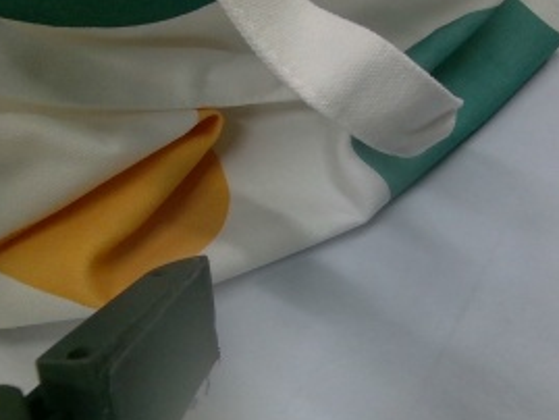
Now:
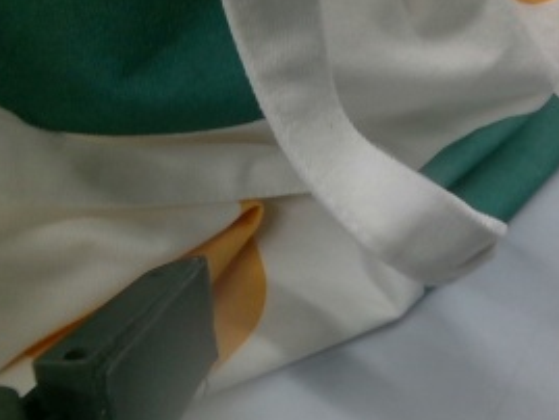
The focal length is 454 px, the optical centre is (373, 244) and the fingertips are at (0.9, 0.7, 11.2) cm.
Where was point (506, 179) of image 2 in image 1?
[471, 88]
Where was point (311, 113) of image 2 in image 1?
out of view
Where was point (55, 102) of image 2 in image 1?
out of view
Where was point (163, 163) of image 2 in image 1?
[111, 62]
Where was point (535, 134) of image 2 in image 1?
[501, 41]
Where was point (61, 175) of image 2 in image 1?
out of view
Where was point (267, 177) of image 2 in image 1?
[225, 86]
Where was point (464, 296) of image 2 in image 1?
[431, 201]
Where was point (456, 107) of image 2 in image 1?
[414, 2]
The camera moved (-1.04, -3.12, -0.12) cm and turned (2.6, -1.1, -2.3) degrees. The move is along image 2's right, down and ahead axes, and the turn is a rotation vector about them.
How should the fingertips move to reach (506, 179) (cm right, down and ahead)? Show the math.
Match in image 1: (471, 88)
Lens distortion: small
Without the rotation = (471, 88) rotated by (-2.6, 1.1, 2.3) degrees = (484, 114)
Parallax in y = 114 - 179 = -65 px
Pixels from centre = 114 - 244 = -130 px
Depth = (focal length * move down - pixels from centre * move ahead) / parallax = (454 * (-3.12) - (-130) * (-0.12)) / (-65) = (-1416.48 - 15.6) / (-65) = -1432.08 / (-65) = 22.0 cm
Right of the camera = (x - centre x) * depth / focal length = (506 - 373) * 22.0 / 454 = 6.4 cm
Down from the camera = (y - centre y) * depth / focal length = (179 - 244) * 22.0 / 454 = -3.1 cm
Offset = (right, down, depth) - fingertips = (6.4, -3.1, 22.0) - (0.9, 0.7, 11.2) = (5.5, -3.8, 10.8) cm
Is that point where the fingertips would close? no
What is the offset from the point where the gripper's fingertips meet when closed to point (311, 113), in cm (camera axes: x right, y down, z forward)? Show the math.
Match in image 1: out of view, so can't triangulate
Estimated depth: about 11.0 cm
Right of the camera = (x - centre x) * depth / focal length = (311 - 373) * 11.0 / 454 = -1.5 cm
Down from the camera = (y - centre y) * depth / focal length = (113 - 244) * 11.0 / 454 = -3.2 cm
Offset = (right, down, depth) - fingertips = (-1.5, -3.2, 11.0) - (0.9, 0.7, 11.2) = (-2.4, -3.9, -0.2) cm
Is that point where the fingertips would close? no
